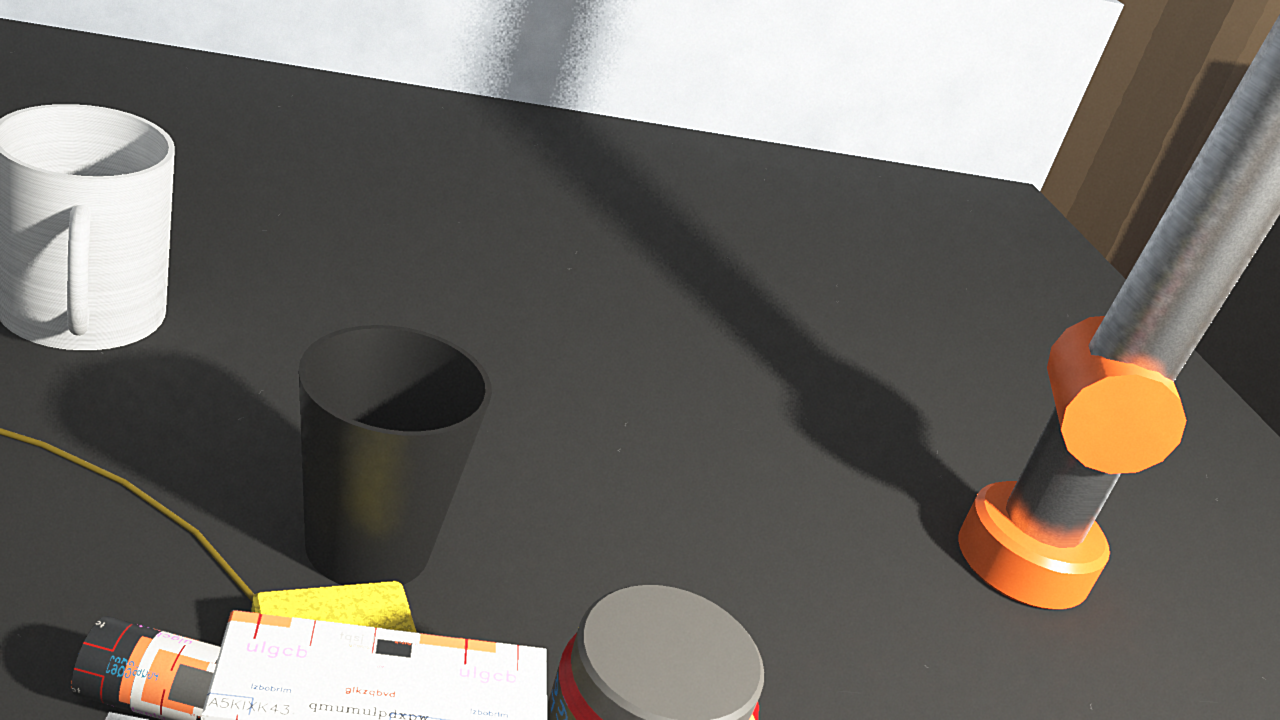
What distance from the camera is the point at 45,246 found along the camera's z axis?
0.67 m

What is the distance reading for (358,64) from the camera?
1.13 m

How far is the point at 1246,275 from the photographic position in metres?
2.33

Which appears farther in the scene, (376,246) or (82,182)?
(376,246)

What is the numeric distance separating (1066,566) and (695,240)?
42.5cm

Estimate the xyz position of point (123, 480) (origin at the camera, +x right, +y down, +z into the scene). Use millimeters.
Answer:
(-255, 59, 622)

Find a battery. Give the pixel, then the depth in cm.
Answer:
(144,670), 49.8 cm

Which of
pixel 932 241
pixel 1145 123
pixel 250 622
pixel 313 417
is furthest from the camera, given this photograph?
pixel 1145 123

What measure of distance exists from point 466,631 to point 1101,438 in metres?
0.34

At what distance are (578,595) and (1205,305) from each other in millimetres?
346

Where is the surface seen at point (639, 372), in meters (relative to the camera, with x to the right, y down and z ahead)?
(0.000, 0.008, 0.828)

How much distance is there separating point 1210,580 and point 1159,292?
0.25 metres

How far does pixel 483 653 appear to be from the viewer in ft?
1.19

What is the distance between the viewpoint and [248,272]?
0.81 m

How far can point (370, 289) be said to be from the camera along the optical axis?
83.3cm

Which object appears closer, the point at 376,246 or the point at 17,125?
the point at 17,125

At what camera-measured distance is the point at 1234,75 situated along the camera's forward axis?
2.60 metres

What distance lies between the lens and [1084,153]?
2836 mm
